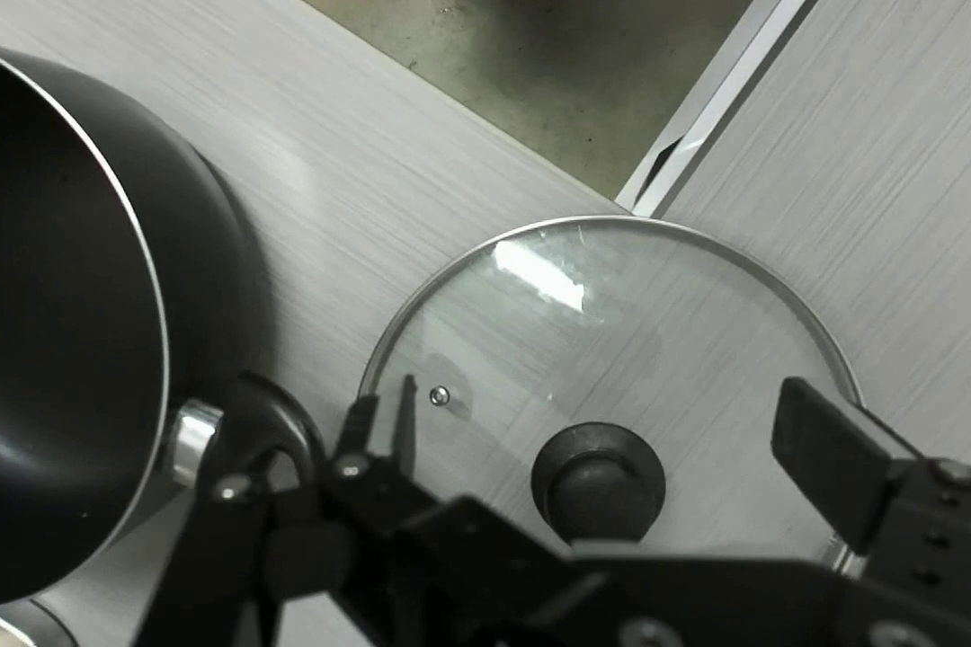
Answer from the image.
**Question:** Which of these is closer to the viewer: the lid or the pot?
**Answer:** the lid

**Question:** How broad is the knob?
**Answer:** about 0.058 meters

